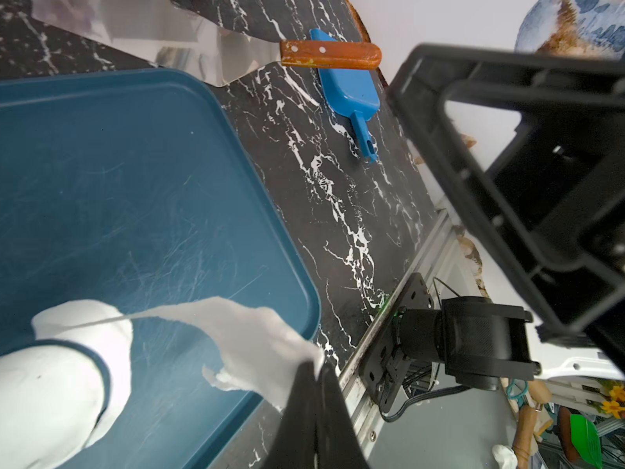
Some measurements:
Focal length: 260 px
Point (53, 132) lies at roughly 6.9 in from the camera.
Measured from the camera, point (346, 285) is 12.9 in away.
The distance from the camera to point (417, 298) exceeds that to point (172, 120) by 7.4 in.
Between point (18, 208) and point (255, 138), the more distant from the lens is point (255, 138).
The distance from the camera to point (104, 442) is 6.5 in.
